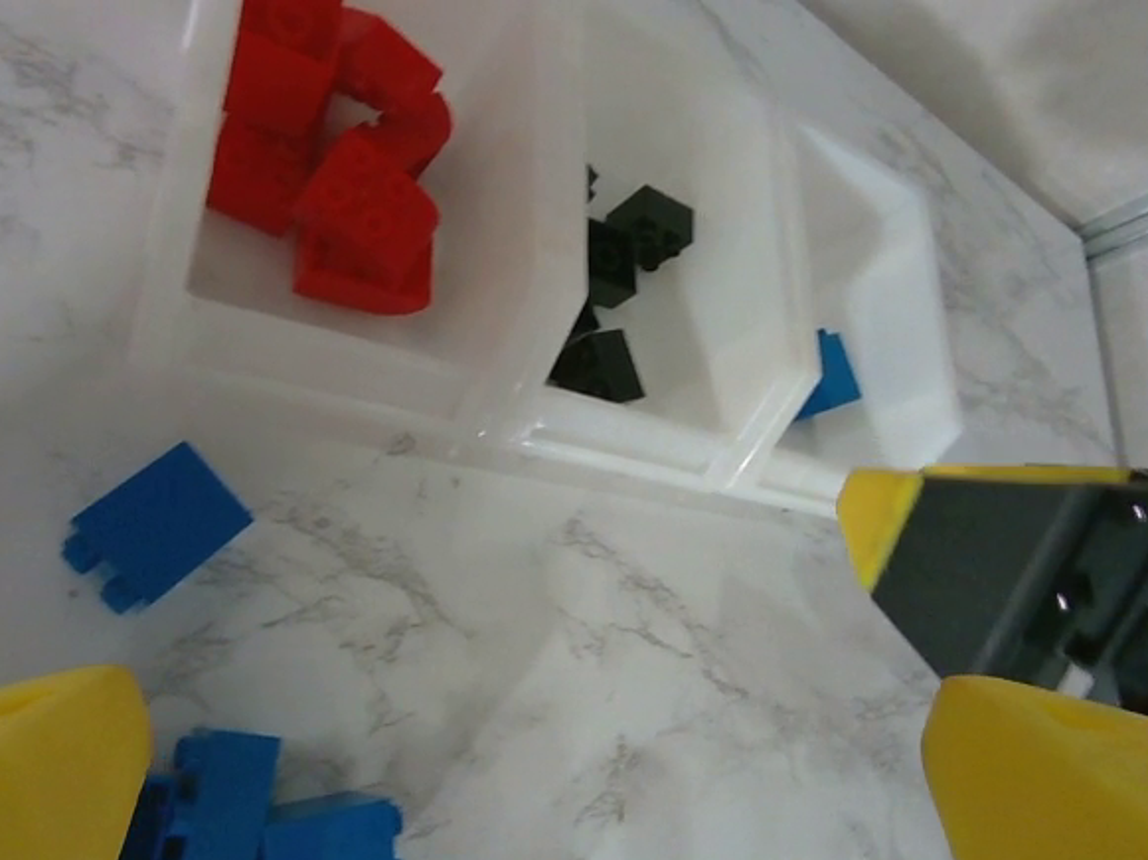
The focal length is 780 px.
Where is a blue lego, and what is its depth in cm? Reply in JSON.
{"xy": [159, 524], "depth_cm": 21.9}
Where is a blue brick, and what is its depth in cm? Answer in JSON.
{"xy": [224, 766], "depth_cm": 21.3}
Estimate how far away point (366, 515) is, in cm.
28.8
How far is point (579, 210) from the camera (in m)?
0.27
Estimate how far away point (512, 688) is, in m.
0.30
